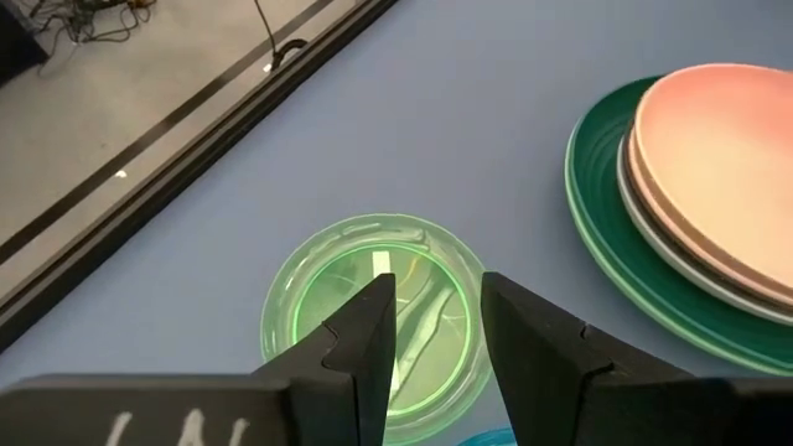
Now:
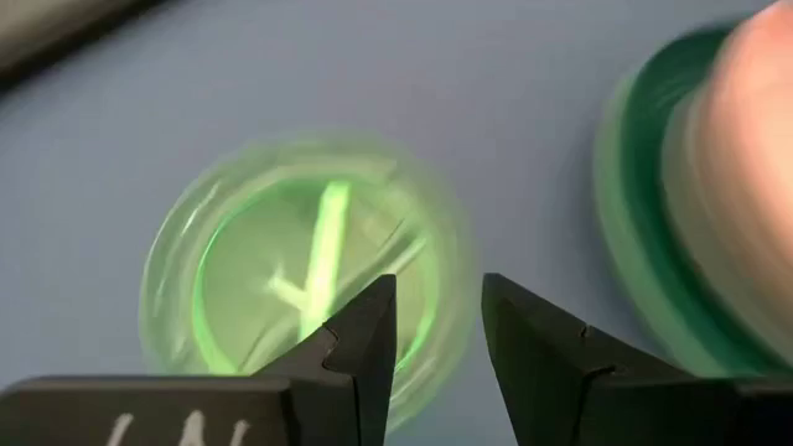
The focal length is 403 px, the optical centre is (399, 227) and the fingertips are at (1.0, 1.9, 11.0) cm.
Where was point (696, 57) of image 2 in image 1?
[623, 106]
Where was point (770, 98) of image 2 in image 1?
[673, 135]
